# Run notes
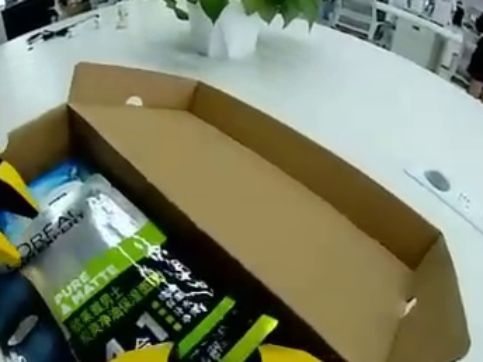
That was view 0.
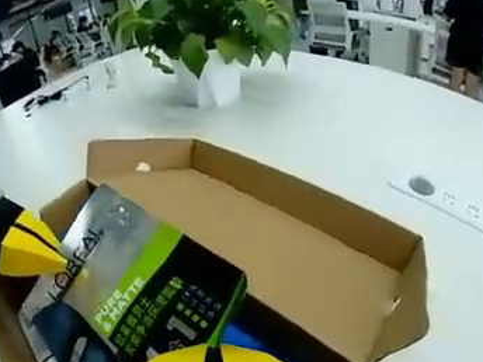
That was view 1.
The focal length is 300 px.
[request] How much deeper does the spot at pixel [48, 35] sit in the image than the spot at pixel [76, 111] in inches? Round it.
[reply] 158
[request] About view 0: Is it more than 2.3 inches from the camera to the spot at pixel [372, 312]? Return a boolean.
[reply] true
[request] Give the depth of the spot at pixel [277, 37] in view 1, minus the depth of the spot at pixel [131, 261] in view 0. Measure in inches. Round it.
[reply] 15
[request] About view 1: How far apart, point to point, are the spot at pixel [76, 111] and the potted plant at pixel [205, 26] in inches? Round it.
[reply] 20
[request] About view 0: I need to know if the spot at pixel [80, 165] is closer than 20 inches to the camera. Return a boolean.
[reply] true
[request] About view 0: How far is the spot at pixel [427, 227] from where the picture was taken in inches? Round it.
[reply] 8
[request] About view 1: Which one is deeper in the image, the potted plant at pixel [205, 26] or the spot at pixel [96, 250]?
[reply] potted plant at pixel [205, 26]
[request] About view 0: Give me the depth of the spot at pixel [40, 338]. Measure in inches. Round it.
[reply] 4
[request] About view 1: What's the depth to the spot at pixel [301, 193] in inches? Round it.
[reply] 12
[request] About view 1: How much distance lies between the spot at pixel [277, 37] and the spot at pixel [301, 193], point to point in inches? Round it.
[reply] 14
